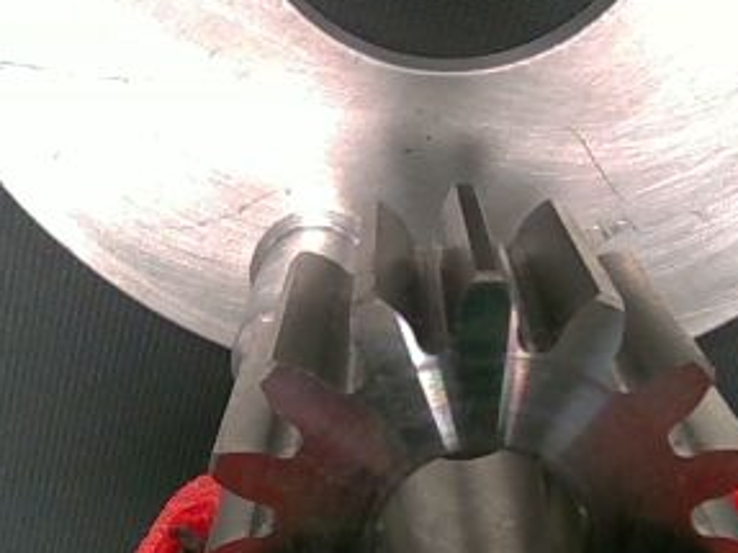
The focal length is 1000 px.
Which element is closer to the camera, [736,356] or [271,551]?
[271,551]

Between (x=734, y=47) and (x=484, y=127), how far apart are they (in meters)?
0.031

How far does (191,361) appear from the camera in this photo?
139mm

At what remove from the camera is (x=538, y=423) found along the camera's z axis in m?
0.071

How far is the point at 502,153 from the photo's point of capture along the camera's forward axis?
0.401 ft

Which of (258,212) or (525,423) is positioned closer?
(525,423)

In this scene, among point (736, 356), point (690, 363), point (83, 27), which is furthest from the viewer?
point (736, 356)

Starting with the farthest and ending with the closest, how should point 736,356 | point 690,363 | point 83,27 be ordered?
point 736,356 → point 83,27 → point 690,363

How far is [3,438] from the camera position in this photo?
14.6cm

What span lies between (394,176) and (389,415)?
5.7 centimetres

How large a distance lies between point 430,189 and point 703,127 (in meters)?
0.034

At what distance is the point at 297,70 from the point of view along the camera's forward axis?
119 mm

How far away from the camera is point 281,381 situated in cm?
7.0

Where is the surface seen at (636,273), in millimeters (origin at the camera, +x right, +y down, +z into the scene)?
(22, 0, 82)

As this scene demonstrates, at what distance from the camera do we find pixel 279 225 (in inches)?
4.92

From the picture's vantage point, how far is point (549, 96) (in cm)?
12.0

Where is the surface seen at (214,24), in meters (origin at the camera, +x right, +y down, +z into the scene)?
(-0.018, -0.030, 0.118)

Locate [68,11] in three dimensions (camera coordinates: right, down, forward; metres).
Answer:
(-0.036, -0.032, 0.117)

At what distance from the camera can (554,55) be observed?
11.8 centimetres

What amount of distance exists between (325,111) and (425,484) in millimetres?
59

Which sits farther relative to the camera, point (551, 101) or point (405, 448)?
point (551, 101)

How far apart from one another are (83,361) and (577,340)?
3.52 inches

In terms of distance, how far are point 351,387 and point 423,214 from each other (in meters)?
0.057
